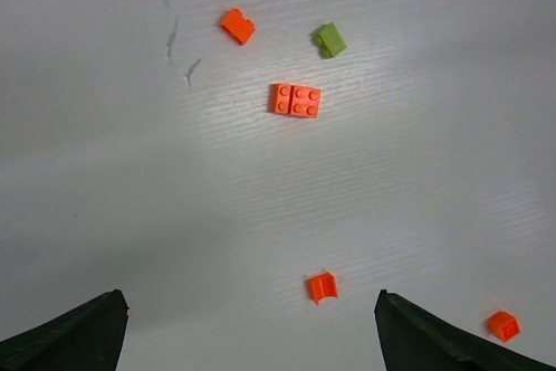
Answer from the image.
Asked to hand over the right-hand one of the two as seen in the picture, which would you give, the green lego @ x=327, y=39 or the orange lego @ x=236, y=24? the green lego
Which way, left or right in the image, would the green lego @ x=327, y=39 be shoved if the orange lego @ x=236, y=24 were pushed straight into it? right
